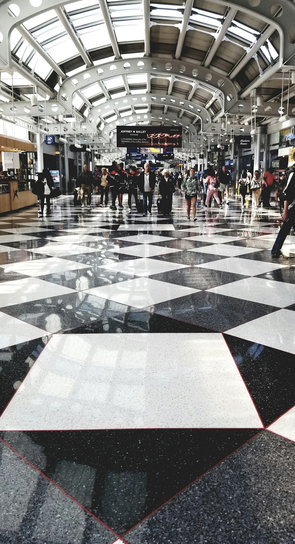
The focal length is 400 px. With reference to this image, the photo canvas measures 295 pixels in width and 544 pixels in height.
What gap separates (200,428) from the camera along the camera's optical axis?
1.83 meters

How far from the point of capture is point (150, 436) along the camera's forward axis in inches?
69.7

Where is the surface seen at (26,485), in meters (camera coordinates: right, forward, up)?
(-0.44, 1.46, -0.77)

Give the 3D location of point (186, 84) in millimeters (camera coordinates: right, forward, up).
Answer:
(2438, 25281, 11771)

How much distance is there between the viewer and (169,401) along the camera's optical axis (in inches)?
80.6

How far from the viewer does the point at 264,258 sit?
5957mm

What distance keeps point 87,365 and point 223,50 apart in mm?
18499

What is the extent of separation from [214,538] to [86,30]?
59.6ft

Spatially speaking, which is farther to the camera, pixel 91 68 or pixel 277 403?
pixel 91 68

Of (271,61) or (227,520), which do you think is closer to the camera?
(227,520)

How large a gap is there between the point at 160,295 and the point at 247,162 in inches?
1369

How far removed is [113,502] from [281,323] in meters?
2.18

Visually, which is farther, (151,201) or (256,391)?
(151,201)

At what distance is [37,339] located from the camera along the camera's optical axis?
2.84 metres

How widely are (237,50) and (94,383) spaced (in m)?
18.5

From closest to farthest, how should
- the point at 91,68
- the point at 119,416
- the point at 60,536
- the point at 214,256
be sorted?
the point at 60,536, the point at 119,416, the point at 214,256, the point at 91,68

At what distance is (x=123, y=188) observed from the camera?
55.5 feet

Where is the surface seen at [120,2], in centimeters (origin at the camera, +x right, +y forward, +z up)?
(-94, 1385, 926)

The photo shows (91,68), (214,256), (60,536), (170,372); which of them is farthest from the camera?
(91,68)

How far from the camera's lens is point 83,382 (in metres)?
2.24

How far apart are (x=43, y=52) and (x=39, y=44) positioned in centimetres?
56

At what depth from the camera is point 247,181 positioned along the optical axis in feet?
69.3

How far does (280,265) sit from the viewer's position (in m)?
5.43
